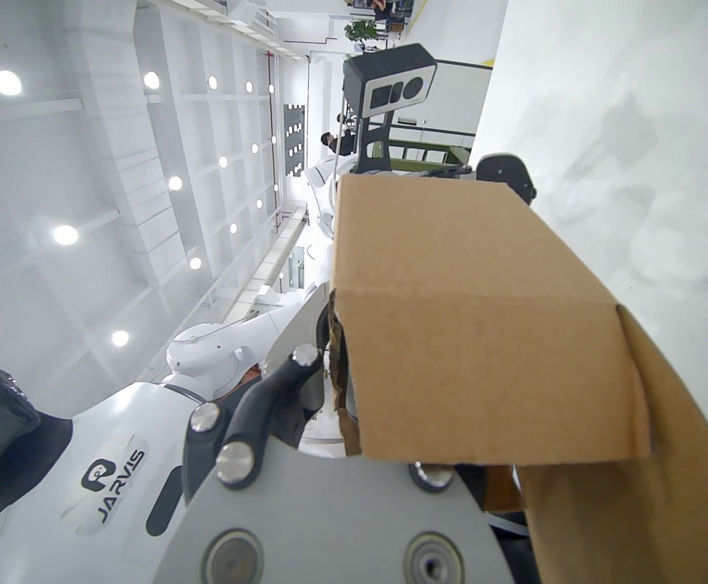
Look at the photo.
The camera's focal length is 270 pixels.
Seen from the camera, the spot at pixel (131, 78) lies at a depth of 341 cm.
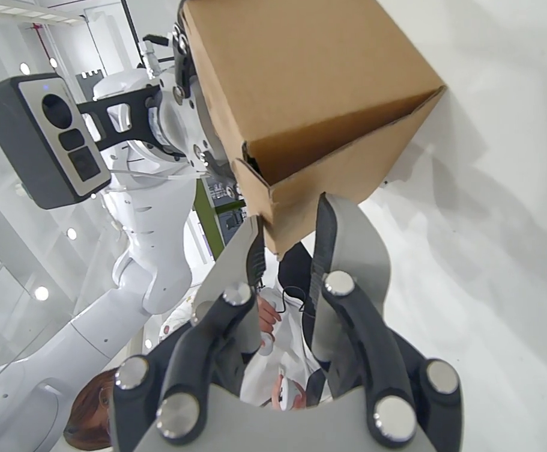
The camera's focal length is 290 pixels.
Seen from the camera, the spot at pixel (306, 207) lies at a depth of 12 cm.
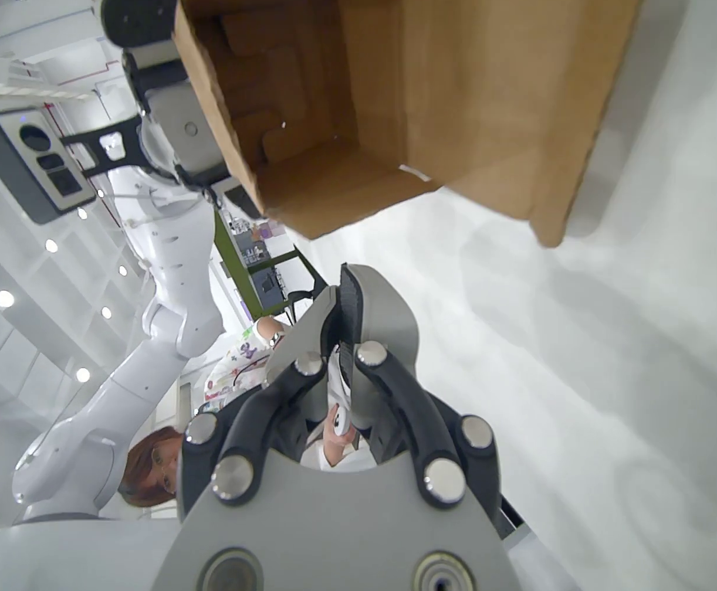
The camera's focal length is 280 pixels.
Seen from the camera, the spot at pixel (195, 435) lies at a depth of 6 cm.
